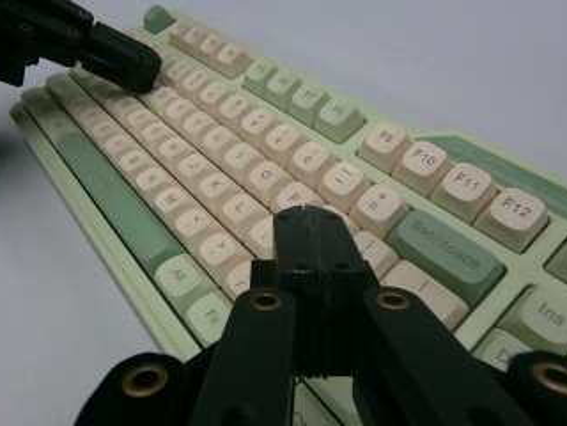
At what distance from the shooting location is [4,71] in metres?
0.205

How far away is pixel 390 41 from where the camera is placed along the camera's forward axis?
275 millimetres

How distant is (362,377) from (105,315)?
0.143 meters

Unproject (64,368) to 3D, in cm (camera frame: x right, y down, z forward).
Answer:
(-9.4, 6.7, 16.1)

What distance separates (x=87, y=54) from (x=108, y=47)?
0.012 meters

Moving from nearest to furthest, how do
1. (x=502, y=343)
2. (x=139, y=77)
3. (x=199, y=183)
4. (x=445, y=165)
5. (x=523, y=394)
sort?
(x=523, y=394), (x=502, y=343), (x=445, y=165), (x=199, y=183), (x=139, y=77)

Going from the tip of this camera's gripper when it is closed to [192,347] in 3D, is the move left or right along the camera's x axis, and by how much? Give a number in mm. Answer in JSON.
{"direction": "left", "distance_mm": 37}

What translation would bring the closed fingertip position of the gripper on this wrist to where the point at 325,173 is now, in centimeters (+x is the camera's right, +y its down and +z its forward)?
(1.3, -2.3, 5.3)

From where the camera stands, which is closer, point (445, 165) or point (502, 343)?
point (502, 343)

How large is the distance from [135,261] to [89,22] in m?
0.138

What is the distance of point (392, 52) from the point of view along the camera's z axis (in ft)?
0.875

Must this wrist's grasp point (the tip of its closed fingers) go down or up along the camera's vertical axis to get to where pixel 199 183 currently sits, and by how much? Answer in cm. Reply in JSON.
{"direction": "up", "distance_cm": 2.0}

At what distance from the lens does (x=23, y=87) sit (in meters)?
0.314

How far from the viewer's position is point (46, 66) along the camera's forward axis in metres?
0.333

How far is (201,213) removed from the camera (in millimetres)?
165

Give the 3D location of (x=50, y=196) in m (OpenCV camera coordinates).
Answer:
(-0.142, -0.010, 0.228)

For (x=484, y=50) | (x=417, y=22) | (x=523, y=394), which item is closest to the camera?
(x=523, y=394)

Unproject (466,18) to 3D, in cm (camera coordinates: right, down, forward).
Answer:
(13.1, -13.9, 27.8)

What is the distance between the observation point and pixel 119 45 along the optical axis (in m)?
0.208

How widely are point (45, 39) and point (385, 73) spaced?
19.8 centimetres

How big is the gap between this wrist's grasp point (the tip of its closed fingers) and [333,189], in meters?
0.050

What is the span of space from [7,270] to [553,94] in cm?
31.3

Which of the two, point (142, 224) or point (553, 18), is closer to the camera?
point (142, 224)

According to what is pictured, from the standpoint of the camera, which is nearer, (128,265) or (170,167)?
(128,265)

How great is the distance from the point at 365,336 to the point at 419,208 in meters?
0.088

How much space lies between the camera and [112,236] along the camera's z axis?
6.73 inches

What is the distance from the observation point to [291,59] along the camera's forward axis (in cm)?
27.9
